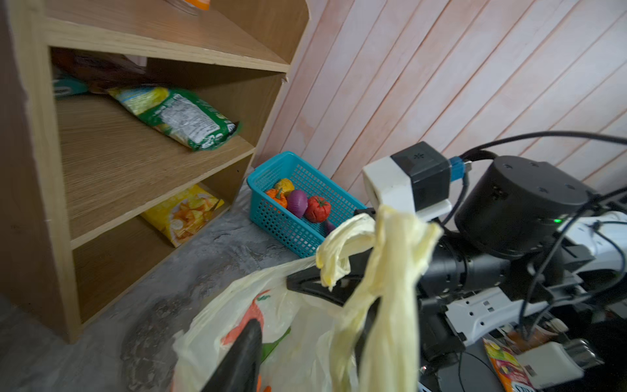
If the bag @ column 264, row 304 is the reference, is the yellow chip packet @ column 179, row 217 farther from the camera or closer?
Farther

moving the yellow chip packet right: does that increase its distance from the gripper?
Nope

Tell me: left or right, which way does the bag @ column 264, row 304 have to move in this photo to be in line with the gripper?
Right

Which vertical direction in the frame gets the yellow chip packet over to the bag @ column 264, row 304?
Down

